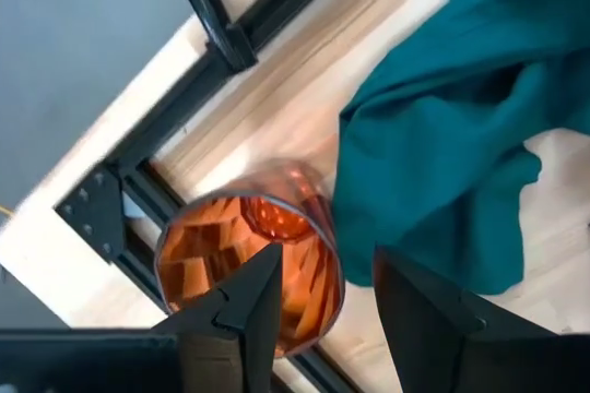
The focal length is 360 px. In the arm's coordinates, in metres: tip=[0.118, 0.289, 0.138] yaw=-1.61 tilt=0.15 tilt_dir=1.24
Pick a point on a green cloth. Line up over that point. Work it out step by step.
Green cloth: pixel (514, 69)
Spot straight below the gripper: (346, 175)
Offset right in the picture ≈ 0.089 m
Offset up in the picture ≈ 0.062 m
Picture right, in the arm's axes = (cos(yaw), sin(yaw)) = (cos(-1.61), sin(-1.61)) = (-0.039, -0.999)
Picture up, in the arm's axes = (-sin(yaw), cos(yaw)) = (0.999, -0.039)
Move = offset right × picture right + offset up × picture up = 0.089 × (-0.039, -0.999) + 0.062 × (0.999, -0.039) = (0.058, -0.091) m
Goal = tip + move = (0.118, 0.289) + (0.058, -0.091) = (0.176, 0.198) m
Distance to move = √(0.058² + (-0.091)²) = 0.108 m
Lined up already (within 0.02 m)? 0.108 ≥ 0.02, so no
